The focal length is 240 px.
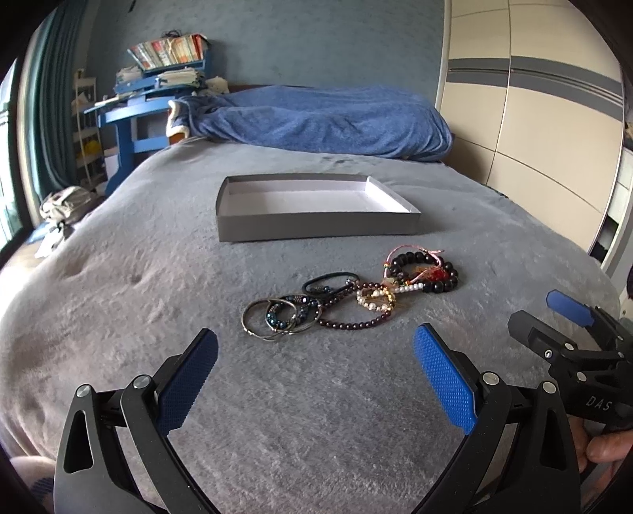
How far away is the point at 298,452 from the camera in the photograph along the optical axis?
0.348 ft

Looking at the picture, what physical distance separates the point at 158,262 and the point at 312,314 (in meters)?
0.19

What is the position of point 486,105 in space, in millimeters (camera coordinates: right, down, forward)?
(1214, -1112, 1149)

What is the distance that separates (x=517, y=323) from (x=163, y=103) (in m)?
1.69

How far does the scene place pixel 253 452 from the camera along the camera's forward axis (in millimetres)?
104

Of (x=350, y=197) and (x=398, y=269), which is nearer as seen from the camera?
(x=398, y=269)

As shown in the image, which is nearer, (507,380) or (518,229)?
(507,380)

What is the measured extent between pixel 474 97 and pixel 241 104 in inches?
65.50

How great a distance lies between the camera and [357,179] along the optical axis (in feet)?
1.59

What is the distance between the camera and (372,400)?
139 millimetres

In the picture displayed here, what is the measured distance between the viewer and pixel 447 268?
27.8 cm

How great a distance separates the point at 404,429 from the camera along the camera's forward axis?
119 millimetres

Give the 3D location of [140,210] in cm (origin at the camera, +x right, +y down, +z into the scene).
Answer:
(-30.8, -8.9, 33.9)

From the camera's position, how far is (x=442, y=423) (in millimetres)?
120

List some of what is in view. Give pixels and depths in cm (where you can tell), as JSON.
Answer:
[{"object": "grey plush bedspread", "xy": [158, 276], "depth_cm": 22.5}, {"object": "pearl-and-gold bracelet", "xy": [376, 299]}, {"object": "dark blue beaded bracelet", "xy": [287, 310]}, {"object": "shallow grey cardboard tray", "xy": [317, 227], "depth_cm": 30.8}, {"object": "black elastic hair tie", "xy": [330, 282]}]

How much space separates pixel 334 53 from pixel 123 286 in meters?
2.01

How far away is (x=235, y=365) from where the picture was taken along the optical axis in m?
0.16

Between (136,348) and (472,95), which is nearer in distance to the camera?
(136,348)
